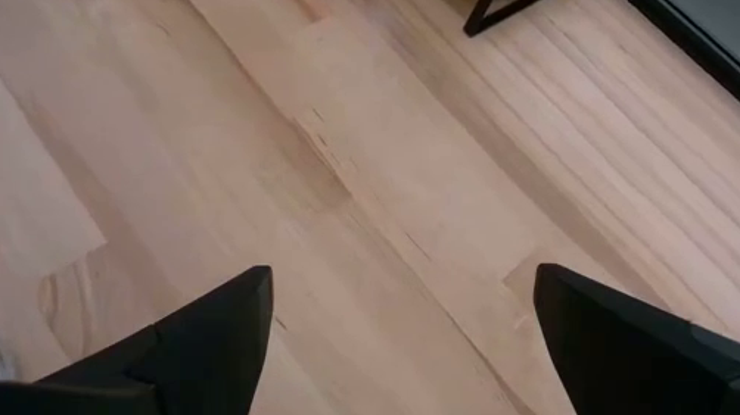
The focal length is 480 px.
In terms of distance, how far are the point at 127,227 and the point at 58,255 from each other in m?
0.038

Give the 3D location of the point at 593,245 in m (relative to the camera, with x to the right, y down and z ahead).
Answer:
(0.165, 0.028, 0.354)

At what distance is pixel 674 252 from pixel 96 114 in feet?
1.404

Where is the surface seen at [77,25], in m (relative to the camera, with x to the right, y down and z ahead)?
(-0.206, -0.128, 0.328)

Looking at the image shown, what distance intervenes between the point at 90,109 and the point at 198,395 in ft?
0.976

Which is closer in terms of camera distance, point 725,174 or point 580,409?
point 580,409

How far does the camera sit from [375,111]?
0.358 metres

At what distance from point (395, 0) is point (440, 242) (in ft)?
0.732

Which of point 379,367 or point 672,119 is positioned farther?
point 672,119

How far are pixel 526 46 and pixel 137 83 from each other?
323 mm

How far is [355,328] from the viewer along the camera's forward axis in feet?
0.942

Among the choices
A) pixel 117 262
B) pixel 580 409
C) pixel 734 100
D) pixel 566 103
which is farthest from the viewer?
pixel 734 100

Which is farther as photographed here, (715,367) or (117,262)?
(117,262)

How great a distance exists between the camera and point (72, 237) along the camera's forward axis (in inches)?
10.64

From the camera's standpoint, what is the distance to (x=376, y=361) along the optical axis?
282mm

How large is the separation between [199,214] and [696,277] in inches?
14.31

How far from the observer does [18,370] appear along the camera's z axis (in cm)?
23.8

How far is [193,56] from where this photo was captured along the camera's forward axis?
1.116ft

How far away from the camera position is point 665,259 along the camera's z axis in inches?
14.32

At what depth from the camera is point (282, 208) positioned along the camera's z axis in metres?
0.308

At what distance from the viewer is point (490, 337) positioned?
0.999 ft

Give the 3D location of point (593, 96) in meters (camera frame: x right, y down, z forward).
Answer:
(0.197, -0.098, 0.420)

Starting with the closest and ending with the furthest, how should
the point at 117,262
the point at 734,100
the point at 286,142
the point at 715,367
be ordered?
the point at 715,367 < the point at 117,262 < the point at 286,142 < the point at 734,100
